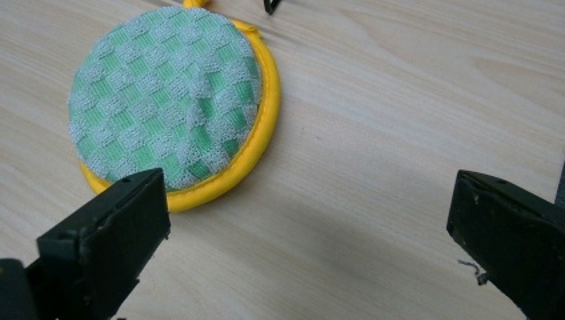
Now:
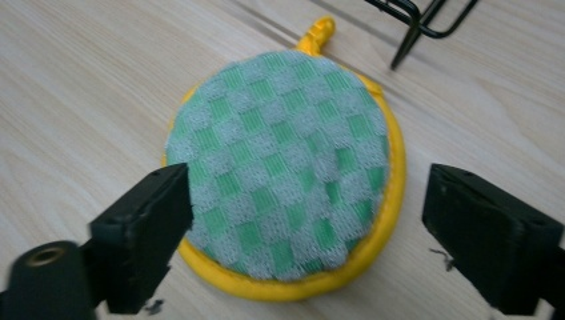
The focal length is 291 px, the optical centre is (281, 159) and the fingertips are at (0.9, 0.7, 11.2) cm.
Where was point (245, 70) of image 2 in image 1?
[129, 27]
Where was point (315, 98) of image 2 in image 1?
[189, 38]
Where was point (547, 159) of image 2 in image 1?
[402, 62]
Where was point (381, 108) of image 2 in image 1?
[252, 41]
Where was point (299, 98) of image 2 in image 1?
[177, 41]
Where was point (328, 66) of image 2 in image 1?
[199, 12]
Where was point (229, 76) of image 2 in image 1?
[116, 35]
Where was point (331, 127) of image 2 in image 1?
[203, 58]
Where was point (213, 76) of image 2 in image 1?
[102, 37]
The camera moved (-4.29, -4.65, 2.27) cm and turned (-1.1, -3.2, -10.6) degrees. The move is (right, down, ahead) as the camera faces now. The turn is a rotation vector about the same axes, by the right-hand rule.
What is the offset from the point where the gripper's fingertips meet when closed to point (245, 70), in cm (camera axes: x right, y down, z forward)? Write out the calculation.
In image 1: (129, 27)
Lens distortion: small
Without the rotation = (129, 27) rotated by (1.1, 3.2, 10.6) degrees = (174, 0)
Parallax in x = 174 - 245 = -71 px
Pixels from centre = 174 - 281 = -107 px
Depth = (focal length * move right - pixels from centre * move ahead) / parallax = (291 * (-4.29) - (-107) * 2.27) / (-71) = (-1248.39 - (-242.89)) / (-71) = -1005.5 / (-71) = 14.2 cm
Right of the camera = (x - centre x) * depth / focal length = (245 - 281) * 14.2 / 291 = -1.8 cm
Down from the camera = (y - centre y) * depth / focal length = (70 - 159) * 14.2 / 291 = -4.3 cm
Offset = (right, down, depth) - fingertips = (-1.8, -4.3, 14.2) - (0.9, 0.7, 11.2) = (-2.7, -5.0, 3.0) cm
Is that point where the fingertips would close? no
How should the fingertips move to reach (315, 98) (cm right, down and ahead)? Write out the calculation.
In image 1: (189, 38)
Lens distortion: small
Without the rotation = (189, 38) rotated by (1.1, 3.2, 10.6) degrees = (230, 20)
Parallax in x = 230 - 315 = -85 px
Pixels from centre = 230 - 281 = -51 px
Depth = (focal length * move right - pixels from centre * move ahead) / parallax = (291 * (-4.29) - (-51) * 2.27) / (-85) = (-1248.39 - (-115.77)) / (-85) = -1132.62 / (-85) = 13.3 cm
Right of the camera = (x - centre x) * depth / focal length = (315 - 281) * 13.3 / 291 = 1.6 cm
Down from the camera = (y - centre y) * depth / focal length = (98 - 159) * 13.3 / 291 = -2.8 cm
Offset = (right, down, depth) - fingertips = (1.6, -2.8, 13.3) - (0.9, 0.7, 11.2) = (0.7, -3.5, 2.1) cm
Is that point where the fingertips would close? no
